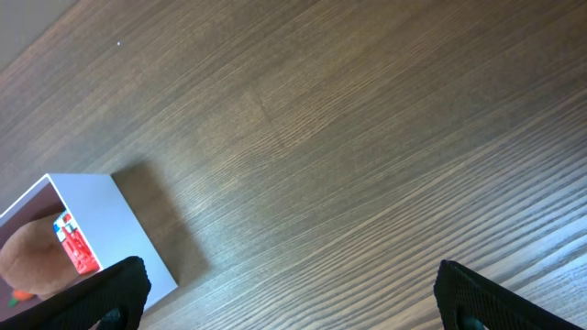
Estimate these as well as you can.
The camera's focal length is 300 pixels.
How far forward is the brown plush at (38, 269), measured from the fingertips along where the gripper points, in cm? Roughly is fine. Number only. 20
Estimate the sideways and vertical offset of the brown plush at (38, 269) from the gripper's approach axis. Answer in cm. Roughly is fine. left: 31, down: 19
